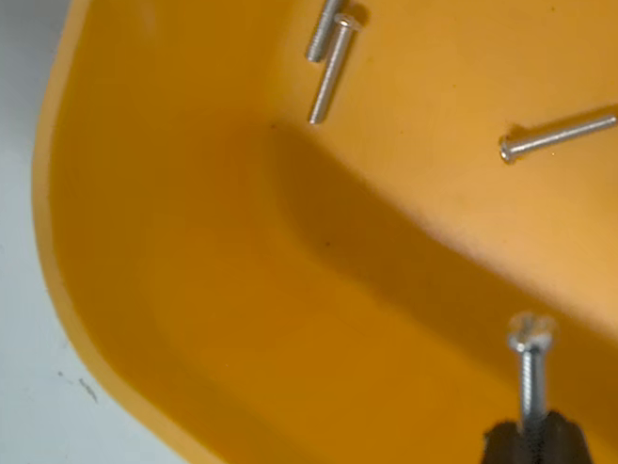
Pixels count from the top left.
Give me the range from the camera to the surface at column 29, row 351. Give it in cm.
around 28.0 centimetres
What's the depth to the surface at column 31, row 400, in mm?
around 282 millimetres
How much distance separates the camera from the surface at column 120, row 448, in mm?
around 261 millimetres
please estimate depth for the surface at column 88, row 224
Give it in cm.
around 16.9 centimetres
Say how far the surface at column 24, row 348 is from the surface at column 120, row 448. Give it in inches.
around 2.0 inches
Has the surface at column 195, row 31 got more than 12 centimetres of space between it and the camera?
yes
